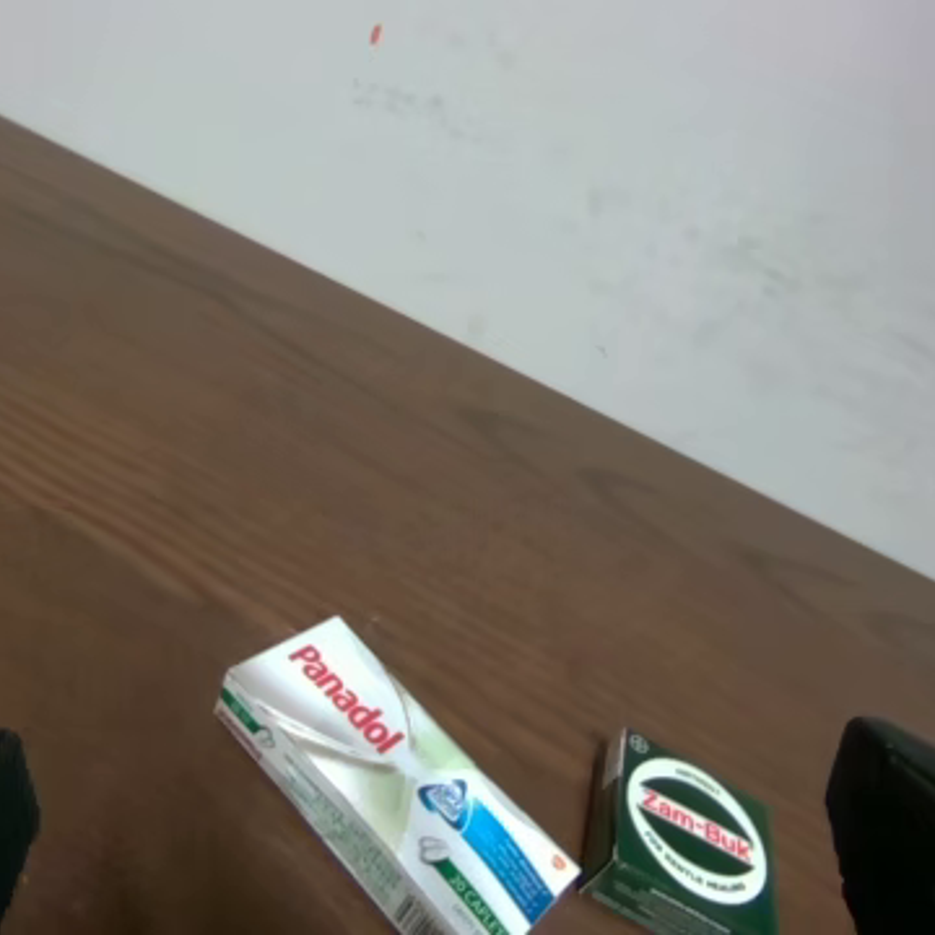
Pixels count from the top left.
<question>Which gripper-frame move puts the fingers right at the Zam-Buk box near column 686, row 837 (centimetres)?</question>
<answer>Right 9.7 centimeters / down 17.3 centimeters / forward 13.7 centimeters.</answer>
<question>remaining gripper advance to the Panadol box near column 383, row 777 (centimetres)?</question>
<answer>12.1 centimeters.</answer>
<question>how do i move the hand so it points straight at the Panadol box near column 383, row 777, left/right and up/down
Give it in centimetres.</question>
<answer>Left 0.8 centimeters / down 12.8 centimeters.</answer>
